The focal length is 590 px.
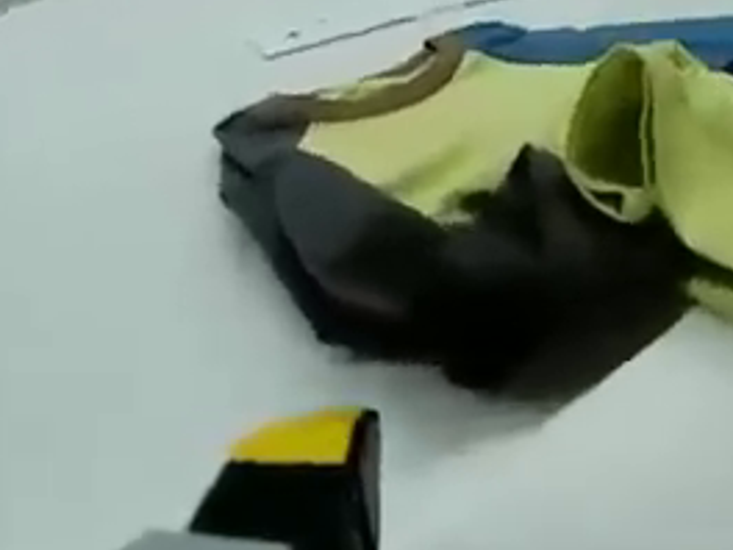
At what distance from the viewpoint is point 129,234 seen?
0.285 m

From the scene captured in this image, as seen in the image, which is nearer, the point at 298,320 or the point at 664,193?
the point at 664,193

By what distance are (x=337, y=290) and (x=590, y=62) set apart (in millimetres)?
265

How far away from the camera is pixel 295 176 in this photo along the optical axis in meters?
0.232

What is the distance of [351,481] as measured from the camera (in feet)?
0.314

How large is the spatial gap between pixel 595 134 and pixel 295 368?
14.0cm

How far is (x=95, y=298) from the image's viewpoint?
9.98 inches

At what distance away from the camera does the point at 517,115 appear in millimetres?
304

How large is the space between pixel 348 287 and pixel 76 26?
2.041ft

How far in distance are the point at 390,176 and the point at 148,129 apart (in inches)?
7.54

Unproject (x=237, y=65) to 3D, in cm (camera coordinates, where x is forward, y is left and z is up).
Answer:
(42.3, 10.6, 15.1)

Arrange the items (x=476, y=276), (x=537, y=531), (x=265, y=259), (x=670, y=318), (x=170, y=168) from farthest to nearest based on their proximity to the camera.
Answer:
1. (x=170, y=168)
2. (x=265, y=259)
3. (x=670, y=318)
4. (x=476, y=276)
5. (x=537, y=531)

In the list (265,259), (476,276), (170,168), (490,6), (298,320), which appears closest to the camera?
(476,276)

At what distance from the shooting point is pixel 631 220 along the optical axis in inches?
7.21

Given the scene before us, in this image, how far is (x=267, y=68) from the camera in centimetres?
41.1

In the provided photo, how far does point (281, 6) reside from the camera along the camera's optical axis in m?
0.519

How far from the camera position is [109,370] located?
22.1cm

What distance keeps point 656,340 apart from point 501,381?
0.058 meters

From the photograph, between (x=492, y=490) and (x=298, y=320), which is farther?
(x=298, y=320)

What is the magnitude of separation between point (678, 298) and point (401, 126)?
176 millimetres

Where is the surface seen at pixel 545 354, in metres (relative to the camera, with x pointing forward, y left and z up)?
(0.194, -0.060, -0.028)

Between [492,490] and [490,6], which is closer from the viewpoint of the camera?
[492,490]

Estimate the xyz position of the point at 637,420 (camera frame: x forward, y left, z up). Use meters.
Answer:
(0.168, -0.082, -0.049)
